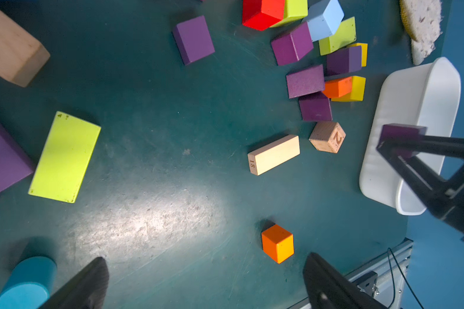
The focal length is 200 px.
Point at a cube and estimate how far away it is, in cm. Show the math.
Pixel: (194, 38)
Opposite edges: (177, 46), (209, 34)
Size in the image = √((209 - 177)² + (46 - 34)²) = 34 px
True size ≈ 3.1 cm
Depth = focal length · true size / size in the image = 200 · 3.1 / 34 = 18.2 cm
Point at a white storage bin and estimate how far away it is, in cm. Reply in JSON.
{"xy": [421, 99], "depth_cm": 29.7}
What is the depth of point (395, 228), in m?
0.494
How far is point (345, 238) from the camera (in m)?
0.385
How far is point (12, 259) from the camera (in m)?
0.153
